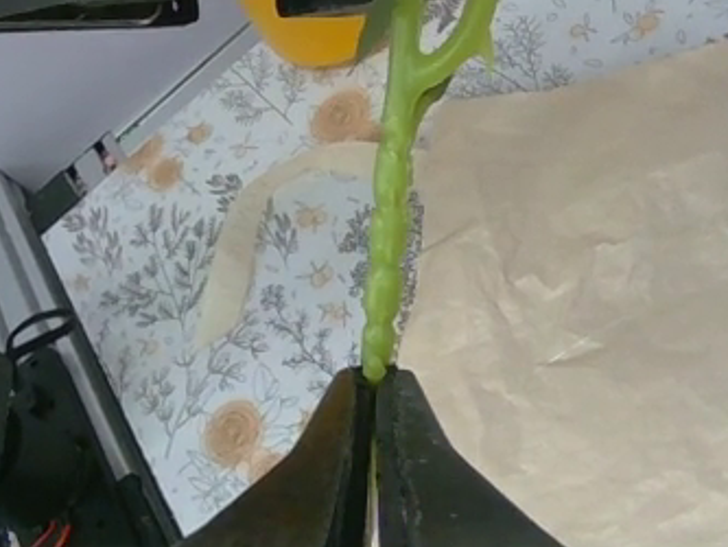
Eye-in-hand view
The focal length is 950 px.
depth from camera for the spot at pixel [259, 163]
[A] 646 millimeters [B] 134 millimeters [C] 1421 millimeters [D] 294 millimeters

[A]

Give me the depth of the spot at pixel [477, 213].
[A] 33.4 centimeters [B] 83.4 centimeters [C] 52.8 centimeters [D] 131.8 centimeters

[C]

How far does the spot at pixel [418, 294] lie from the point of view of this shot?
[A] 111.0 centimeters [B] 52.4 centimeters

[B]

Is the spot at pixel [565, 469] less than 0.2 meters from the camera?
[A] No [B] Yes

[A]

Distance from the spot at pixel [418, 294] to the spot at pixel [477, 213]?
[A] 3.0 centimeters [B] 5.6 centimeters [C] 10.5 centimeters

[B]

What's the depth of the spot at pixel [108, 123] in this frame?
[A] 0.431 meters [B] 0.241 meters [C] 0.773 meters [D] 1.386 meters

[C]

